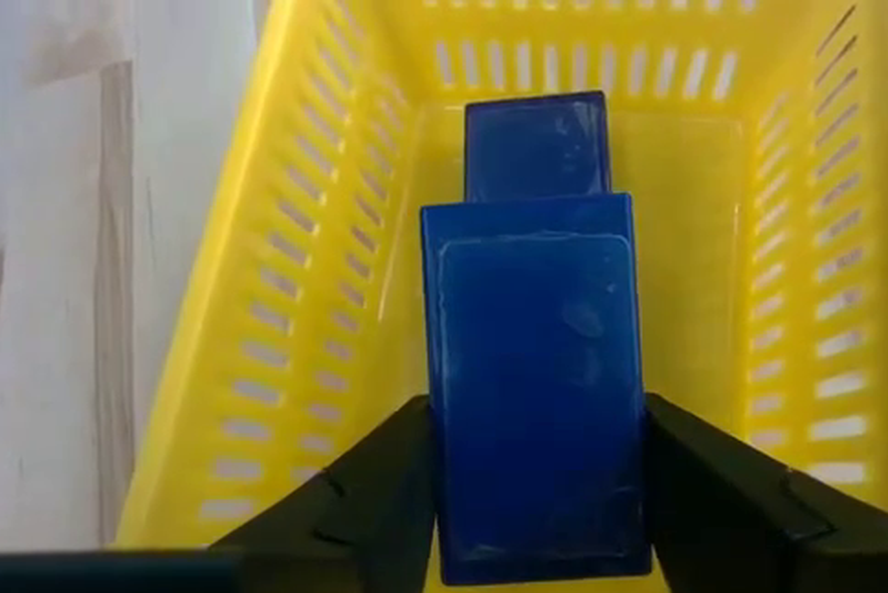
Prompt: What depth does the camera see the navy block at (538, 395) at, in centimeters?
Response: Somewhere near 9.2 centimeters.

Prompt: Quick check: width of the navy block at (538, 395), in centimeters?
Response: Best guess: 3.3 centimeters.

